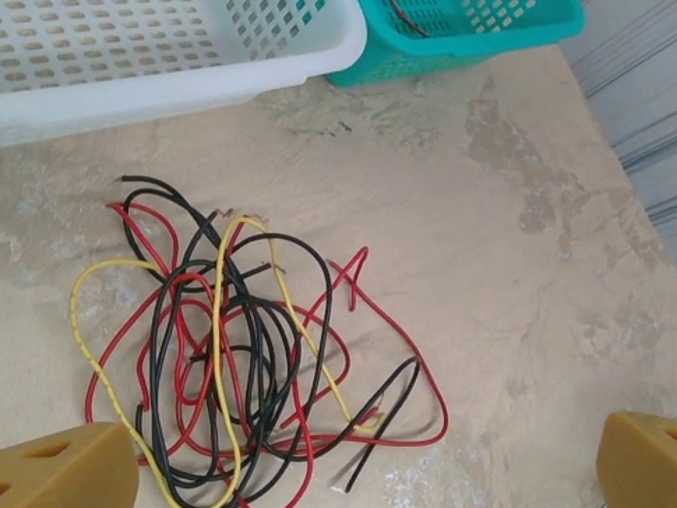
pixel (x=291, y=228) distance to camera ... 0.386 meters
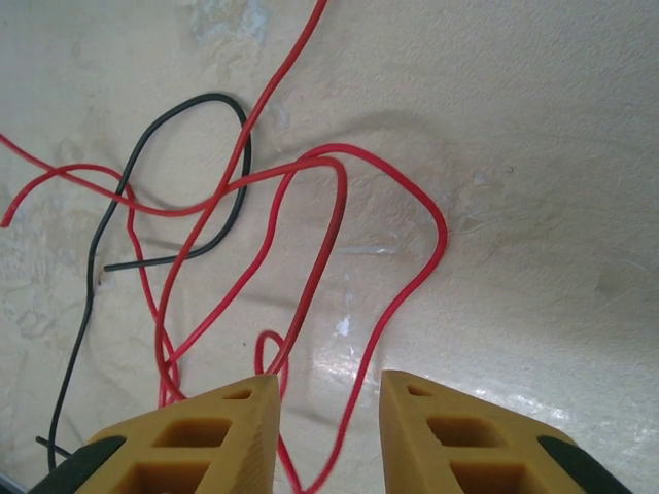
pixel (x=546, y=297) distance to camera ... 0.126 meters
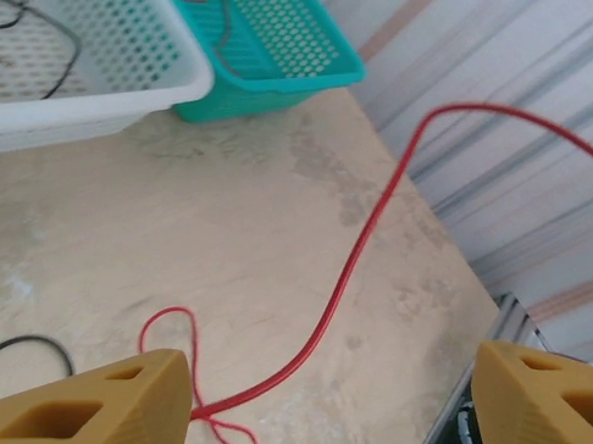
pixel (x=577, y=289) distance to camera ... 0.719 meters
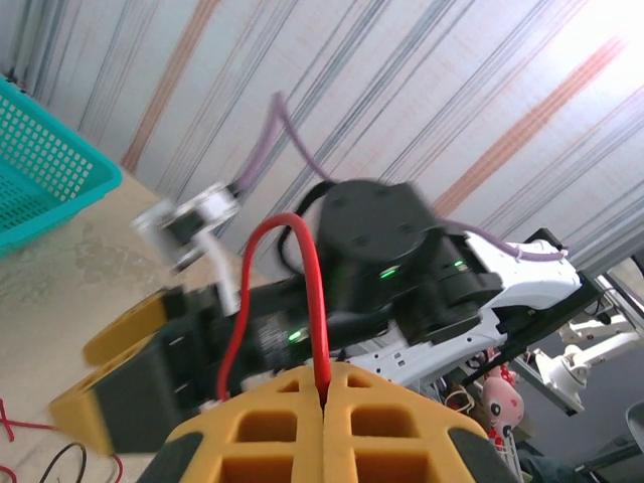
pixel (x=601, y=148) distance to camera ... 0.608 meters
